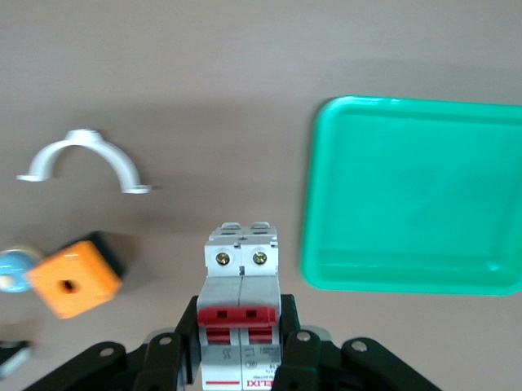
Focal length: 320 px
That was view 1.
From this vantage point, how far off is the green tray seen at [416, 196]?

Around 431 millimeters

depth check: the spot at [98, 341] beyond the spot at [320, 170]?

Yes

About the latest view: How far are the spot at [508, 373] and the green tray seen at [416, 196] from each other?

Around 386 millimeters

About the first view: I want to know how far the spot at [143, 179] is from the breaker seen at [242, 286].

Around 314 millimeters

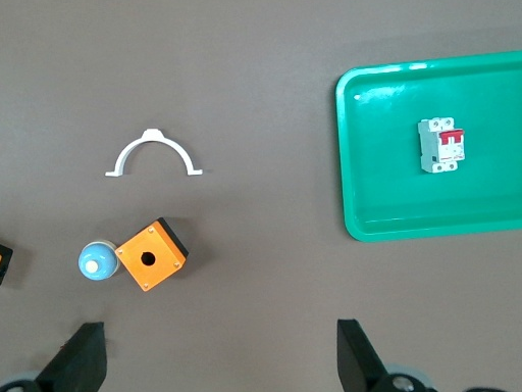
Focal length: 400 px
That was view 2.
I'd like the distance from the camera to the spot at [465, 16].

Around 589 millimeters

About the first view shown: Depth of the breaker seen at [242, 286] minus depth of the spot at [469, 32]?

Around -220 millimeters

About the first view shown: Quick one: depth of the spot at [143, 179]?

Around 415 millimeters

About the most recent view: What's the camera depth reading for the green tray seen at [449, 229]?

Around 614 millimeters

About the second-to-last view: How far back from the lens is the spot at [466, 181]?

Around 426 millimeters

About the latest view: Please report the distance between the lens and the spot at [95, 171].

Around 624 millimeters

